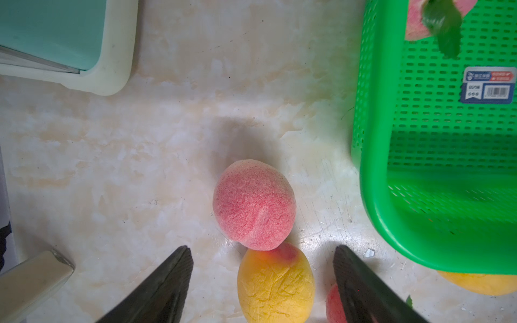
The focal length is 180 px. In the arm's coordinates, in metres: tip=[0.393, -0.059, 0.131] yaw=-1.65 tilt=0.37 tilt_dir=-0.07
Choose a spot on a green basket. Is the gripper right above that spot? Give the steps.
Green basket: pixel (435, 148)
Spot straight below the gripper: (260, 219)
Offset right in the picture ≈ 0.189 m
Offset up in the picture ≈ 0.047 m
Picture right, in the arm's axes = (cos(yaw), sin(yaw)) = (cos(-1.65), sin(-1.65)) = (-0.079, -0.997)
Picture up, in the arm's axes = (-sin(yaw), cos(yaw)) = (0.997, -0.079)
Move = offset right · picture right + offset up · picture up = 0.189 · (-0.079, -0.997) + 0.047 · (0.997, -0.079) = (0.032, -0.192) m
Target = tip + move = (0.393, -0.059) + (0.032, -0.192) = (0.425, -0.251) m
Distance to move = √(0.032² + (-0.192)²) = 0.195 m
Lined up (within 0.02 m)? 0.195 ≥ 0.02, so no
